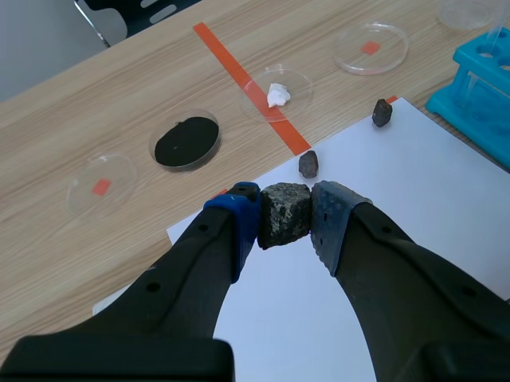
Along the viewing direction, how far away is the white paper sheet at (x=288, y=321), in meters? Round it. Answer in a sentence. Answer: The distance from the camera to the white paper sheet at (x=288, y=321) is 0.26 m.
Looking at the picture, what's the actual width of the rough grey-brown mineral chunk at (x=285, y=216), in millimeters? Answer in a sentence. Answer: The physical width of the rough grey-brown mineral chunk at (x=285, y=216) comes out to 23 mm.
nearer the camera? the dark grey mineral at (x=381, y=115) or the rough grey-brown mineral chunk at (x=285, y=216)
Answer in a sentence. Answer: For the dark grey mineral at (x=381, y=115) versus the rough grey-brown mineral chunk at (x=285, y=216), closer to the camera is the rough grey-brown mineral chunk.
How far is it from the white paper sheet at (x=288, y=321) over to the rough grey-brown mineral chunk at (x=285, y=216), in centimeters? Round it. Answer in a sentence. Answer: From the white paper sheet at (x=288, y=321) to the rough grey-brown mineral chunk at (x=285, y=216) it is 15 cm.
